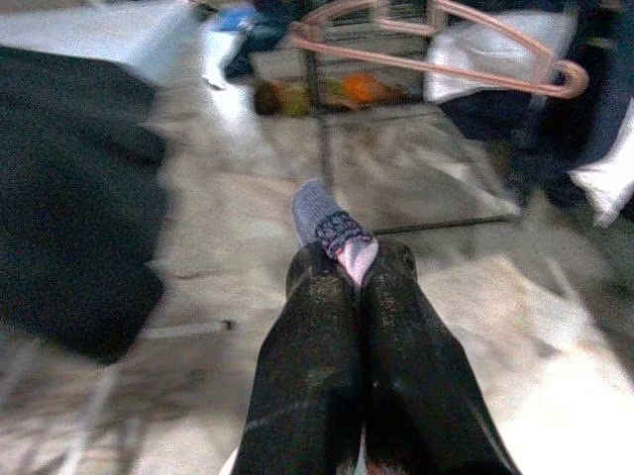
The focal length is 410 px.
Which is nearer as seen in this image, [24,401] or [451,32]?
[451,32]

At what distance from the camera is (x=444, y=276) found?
0.948m

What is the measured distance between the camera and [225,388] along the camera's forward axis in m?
0.816

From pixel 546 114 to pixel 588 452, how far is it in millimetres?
591

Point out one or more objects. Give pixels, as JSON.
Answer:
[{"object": "hanger", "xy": [446, 46]}]

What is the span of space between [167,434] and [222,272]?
376 millimetres

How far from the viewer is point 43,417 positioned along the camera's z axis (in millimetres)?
783

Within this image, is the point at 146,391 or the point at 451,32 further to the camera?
the point at 146,391

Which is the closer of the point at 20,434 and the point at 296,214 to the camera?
the point at 296,214

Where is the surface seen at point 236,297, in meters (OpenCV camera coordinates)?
(-0.198, 0.137, 0.947)

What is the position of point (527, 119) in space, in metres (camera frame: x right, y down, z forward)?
(0.269, -0.156, 0.518)

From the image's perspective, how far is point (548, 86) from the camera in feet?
1.543

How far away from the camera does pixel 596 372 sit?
31.04 inches

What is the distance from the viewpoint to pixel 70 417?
0.783m

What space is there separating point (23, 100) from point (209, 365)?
26.84 inches

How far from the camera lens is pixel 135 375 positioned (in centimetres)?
83.7

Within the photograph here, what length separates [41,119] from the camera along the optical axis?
26.0cm

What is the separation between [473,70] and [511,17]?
7.5 centimetres
